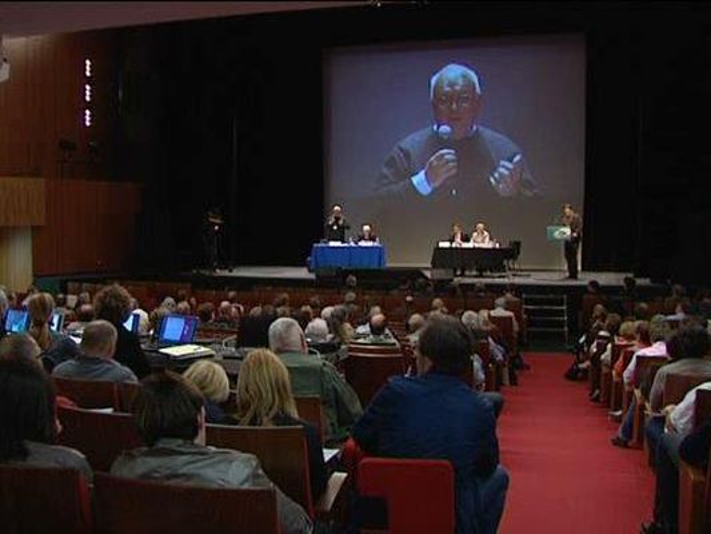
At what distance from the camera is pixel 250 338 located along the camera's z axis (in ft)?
21.2

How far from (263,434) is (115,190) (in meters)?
15.3

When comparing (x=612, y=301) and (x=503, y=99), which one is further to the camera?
(x=503, y=99)

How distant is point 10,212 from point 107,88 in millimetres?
4064

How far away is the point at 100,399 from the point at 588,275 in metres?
14.2

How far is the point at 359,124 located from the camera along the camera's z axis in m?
19.0

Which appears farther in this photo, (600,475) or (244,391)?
(600,475)

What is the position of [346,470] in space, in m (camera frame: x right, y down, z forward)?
(-0.05, 1.04, 4.35)

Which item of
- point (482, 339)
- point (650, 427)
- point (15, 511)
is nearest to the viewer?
point (15, 511)

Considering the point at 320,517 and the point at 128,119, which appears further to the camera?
the point at 128,119

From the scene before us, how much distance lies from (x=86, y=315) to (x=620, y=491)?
456cm

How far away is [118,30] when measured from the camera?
1800cm

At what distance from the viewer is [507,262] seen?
17071 millimetres

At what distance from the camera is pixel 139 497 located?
2.65 metres

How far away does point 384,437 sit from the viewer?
11.8ft

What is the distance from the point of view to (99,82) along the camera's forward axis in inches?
694

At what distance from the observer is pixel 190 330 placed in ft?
23.0

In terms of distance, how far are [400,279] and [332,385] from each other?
1107 centimetres

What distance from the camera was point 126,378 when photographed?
4706 mm

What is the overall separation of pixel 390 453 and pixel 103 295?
10.3 feet

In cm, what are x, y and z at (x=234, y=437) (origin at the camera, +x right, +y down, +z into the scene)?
(-47, 66, 330)

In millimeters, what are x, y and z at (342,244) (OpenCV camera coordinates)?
(-260, -429, 16626)

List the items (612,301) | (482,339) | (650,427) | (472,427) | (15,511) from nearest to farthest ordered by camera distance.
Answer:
1. (15,511)
2. (472,427)
3. (650,427)
4. (482,339)
5. (612,301)
